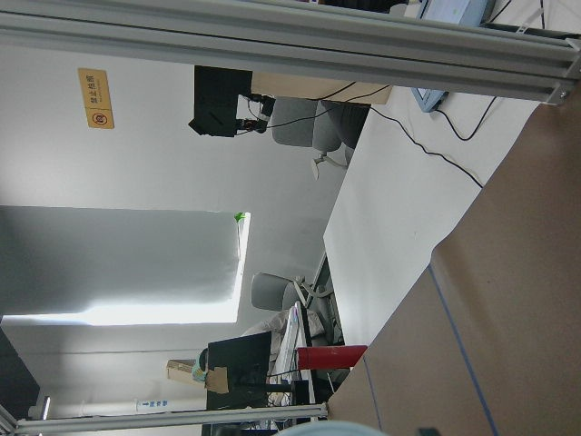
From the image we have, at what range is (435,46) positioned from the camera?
415mm

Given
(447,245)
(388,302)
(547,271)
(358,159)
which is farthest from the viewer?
(358,159)

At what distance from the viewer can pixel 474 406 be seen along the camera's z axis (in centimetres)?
63.7

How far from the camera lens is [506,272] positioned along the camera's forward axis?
1.894 ft

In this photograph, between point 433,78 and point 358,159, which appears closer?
point 433,78

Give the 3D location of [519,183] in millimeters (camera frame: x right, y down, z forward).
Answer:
(302, -45, 556)

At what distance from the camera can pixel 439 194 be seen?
36.80 inches

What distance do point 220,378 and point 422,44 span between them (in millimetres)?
2033

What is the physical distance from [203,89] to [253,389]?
5.179ft

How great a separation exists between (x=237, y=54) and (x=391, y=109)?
2.830 feet

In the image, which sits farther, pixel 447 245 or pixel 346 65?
pixel 447 245

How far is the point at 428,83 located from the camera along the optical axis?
1.456 ft

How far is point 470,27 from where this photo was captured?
426 mm

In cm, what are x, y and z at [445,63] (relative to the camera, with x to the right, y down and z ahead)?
(15.7, -15.7, 42.9)

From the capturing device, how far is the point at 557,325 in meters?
0.492

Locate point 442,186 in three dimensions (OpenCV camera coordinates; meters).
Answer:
(0.332, -0.066, 0.923)

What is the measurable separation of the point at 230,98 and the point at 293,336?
4.948ft

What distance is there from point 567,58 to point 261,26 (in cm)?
32.5

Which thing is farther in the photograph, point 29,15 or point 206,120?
point 206,120

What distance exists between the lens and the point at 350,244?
1473mm

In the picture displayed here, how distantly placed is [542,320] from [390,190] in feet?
2.252

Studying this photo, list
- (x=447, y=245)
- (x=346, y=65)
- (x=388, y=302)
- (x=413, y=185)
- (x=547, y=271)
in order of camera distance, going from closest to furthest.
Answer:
(x=346, y=65), (x=547, y=271), (x=447, y=245), (x=413, y=185), (x=388, y=302)

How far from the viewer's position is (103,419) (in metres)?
1.217
